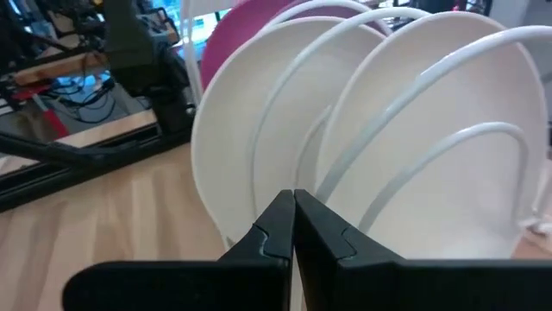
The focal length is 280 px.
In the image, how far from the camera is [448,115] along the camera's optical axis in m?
0.153

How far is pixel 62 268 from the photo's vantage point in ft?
0.935

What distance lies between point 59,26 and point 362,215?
2.656 meters

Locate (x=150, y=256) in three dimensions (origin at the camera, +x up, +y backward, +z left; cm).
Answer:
(-10.3, -27.8, 12.4)

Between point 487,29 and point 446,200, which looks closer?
point 487,29

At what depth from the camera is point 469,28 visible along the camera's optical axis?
0.139 m

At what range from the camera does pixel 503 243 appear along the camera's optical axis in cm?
18.1

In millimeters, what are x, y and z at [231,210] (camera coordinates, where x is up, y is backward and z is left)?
(-35, -171, 26)

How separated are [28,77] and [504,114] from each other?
1.780m

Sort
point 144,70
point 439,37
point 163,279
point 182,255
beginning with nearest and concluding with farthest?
1. point 163,279
2. point 439,37
3. point 182,255
4. point 144,70

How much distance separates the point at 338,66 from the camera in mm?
165

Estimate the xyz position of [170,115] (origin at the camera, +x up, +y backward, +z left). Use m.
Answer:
(0.056, -0.414, 0.154)

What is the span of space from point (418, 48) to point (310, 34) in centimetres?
6.0

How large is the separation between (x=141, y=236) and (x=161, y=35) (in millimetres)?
251

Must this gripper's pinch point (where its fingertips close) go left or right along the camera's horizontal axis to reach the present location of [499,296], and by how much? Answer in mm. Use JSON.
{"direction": "right", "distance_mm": 18}

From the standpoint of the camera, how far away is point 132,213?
33.2 centimetres

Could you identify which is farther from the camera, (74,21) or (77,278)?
(74,21)

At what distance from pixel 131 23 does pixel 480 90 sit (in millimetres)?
361

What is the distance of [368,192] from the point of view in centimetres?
14.6

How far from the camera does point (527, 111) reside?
0.166 metres

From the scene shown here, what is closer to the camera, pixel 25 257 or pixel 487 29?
pixel 487 29

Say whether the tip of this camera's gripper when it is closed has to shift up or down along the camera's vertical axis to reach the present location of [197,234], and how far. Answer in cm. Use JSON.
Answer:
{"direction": "down", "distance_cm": 6.6}

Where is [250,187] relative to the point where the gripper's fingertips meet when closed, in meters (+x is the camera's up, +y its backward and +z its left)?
(-0.003, -0.067, 0.025)

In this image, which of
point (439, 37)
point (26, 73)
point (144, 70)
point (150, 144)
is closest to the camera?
point (439, 37)

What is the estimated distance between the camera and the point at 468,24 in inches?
5.43

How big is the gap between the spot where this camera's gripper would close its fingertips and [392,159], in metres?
0.067

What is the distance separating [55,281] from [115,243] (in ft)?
0.195
